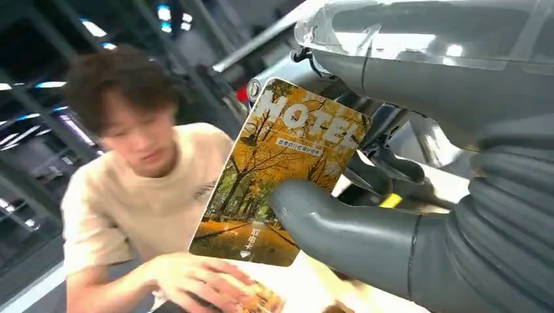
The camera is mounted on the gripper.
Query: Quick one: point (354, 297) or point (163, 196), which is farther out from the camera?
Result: point (163, 196)
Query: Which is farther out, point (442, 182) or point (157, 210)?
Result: point (157, 210)
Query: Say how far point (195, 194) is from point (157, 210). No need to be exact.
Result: around 104 millimetres
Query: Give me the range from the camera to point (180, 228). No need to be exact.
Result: around 765 millimetres
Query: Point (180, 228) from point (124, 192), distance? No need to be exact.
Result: around 172 millimetres
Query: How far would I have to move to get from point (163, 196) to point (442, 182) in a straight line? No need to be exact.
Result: around 624 millimetres
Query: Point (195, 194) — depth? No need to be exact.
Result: around 775 millimetres
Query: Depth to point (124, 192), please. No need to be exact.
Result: around 698 millimetres
